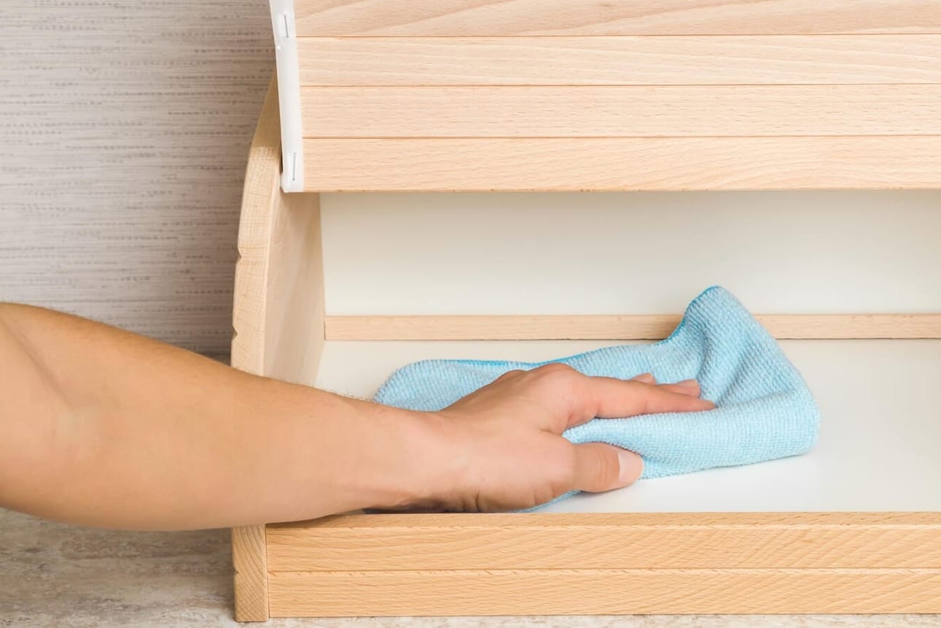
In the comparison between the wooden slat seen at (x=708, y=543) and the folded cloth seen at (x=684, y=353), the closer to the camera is the wooden slat.
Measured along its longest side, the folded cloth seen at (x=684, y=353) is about 18.8 cm.
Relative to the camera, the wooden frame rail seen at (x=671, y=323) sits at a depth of 105.7 cm.
